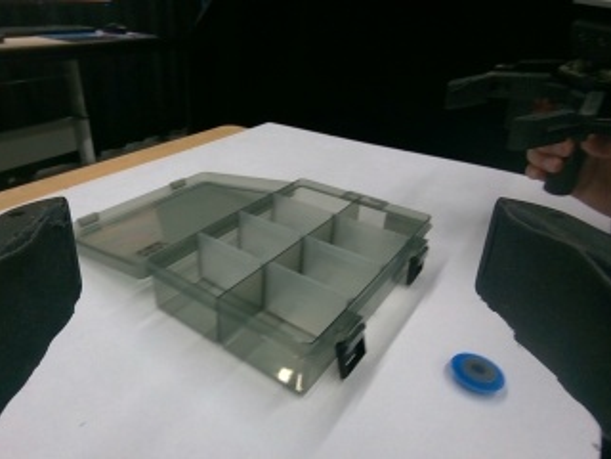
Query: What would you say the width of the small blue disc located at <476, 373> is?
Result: ~2.8 cm
